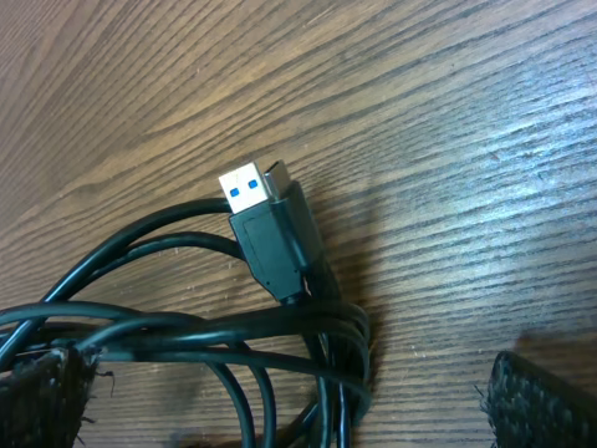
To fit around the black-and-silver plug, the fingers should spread 2 centimeters.
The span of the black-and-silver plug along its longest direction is 4 centimeters.
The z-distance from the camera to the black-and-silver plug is 10 centimeters.
